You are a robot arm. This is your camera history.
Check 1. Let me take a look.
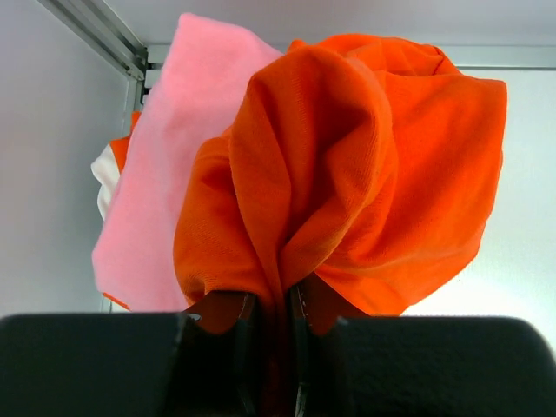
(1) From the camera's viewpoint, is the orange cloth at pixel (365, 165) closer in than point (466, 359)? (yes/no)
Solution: No
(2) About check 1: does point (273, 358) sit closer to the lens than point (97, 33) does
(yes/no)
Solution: Yes
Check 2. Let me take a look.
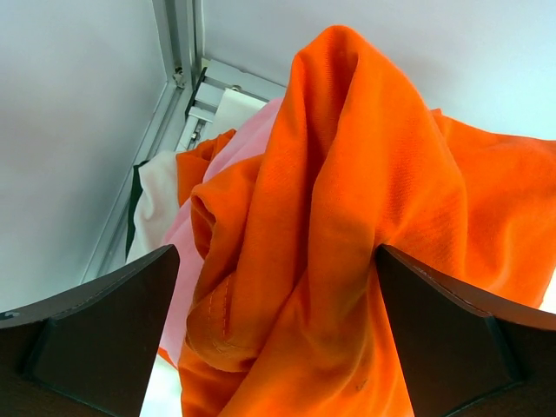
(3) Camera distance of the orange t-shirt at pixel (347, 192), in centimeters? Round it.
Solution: ~12cm
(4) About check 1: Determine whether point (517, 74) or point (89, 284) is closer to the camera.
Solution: Point (517, 74)
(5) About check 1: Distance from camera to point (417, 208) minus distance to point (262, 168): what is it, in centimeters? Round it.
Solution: ~5cm
